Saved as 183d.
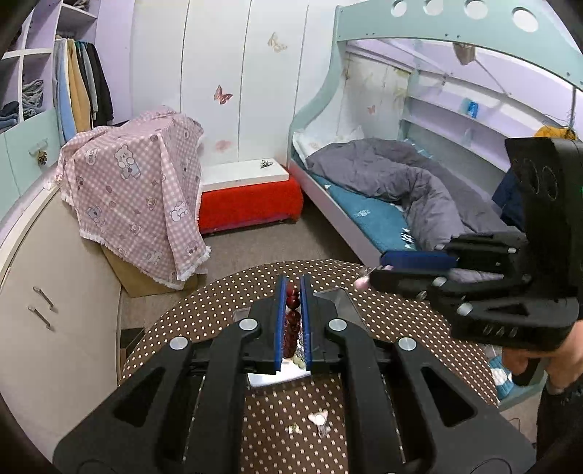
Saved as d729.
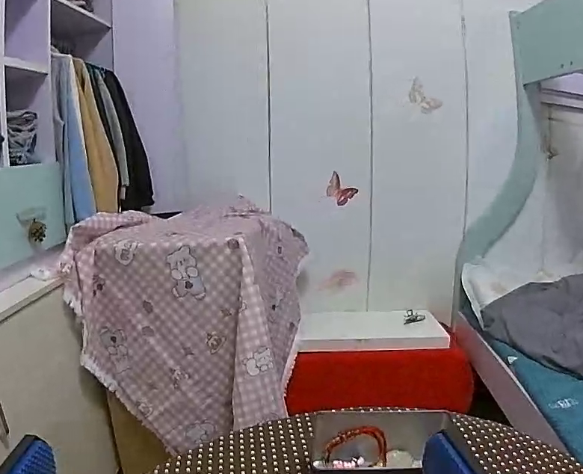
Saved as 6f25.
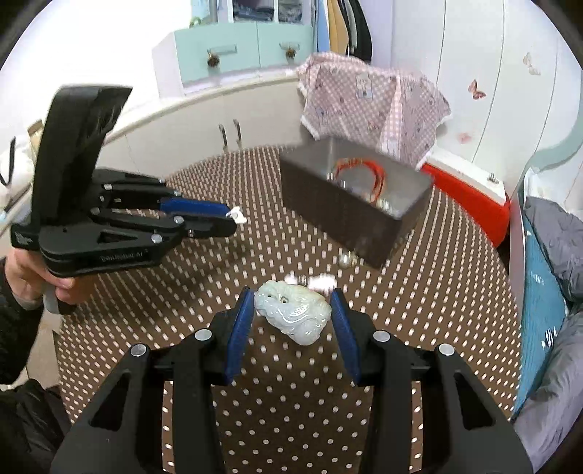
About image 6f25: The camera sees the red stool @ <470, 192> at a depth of 94.0 cm.
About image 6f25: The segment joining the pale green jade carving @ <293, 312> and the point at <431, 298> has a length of 14.7 cm.
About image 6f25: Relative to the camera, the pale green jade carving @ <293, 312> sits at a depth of 11.3 cm.
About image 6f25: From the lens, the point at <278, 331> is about 16.7 cm away.
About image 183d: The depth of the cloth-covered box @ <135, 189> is 68.3 cm.
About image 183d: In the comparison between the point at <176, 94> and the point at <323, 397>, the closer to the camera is the point at <323, 397>.
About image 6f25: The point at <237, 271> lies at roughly 20.8 cm from the camera.
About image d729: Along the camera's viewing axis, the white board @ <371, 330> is 166.0 cm out.
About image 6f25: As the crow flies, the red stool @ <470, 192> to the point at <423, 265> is 116.6 cm.
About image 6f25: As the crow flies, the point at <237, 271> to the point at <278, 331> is 7.1 cm.
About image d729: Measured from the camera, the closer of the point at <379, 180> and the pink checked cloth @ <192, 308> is the pink checked cloth @ <192, 308>.
